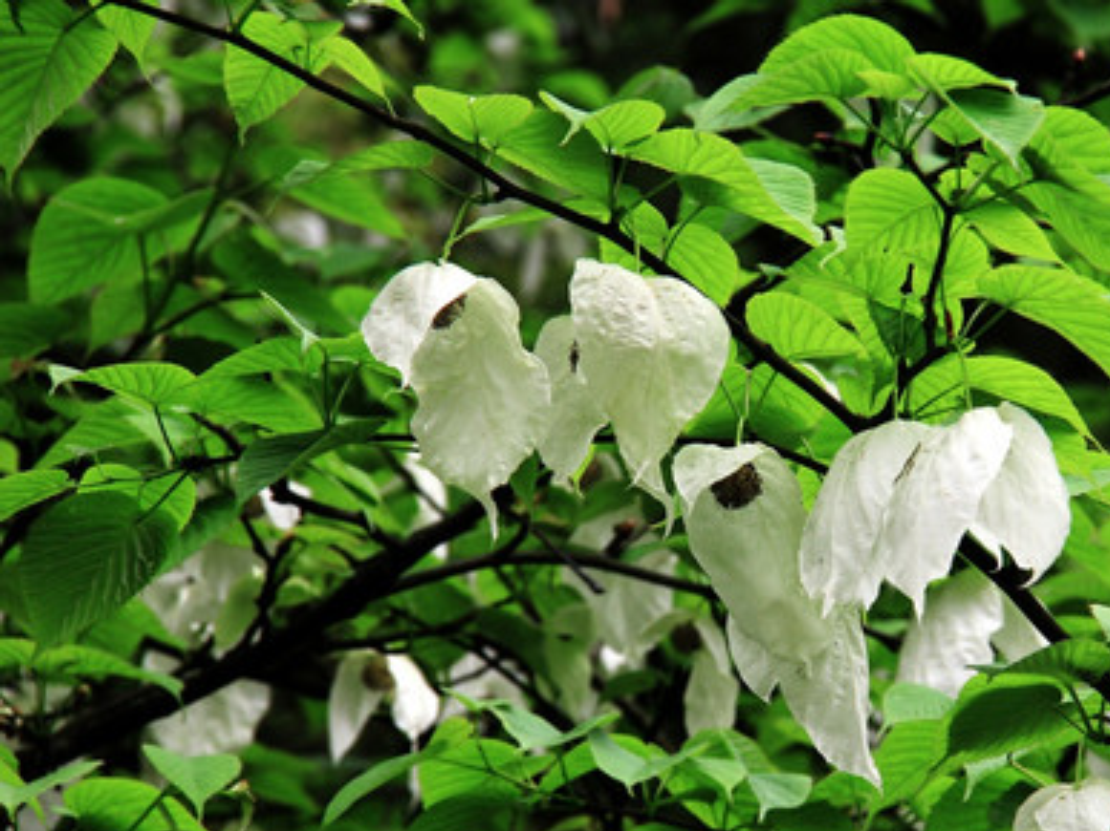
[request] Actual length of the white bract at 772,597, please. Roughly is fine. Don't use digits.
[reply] Sixteen centimetres
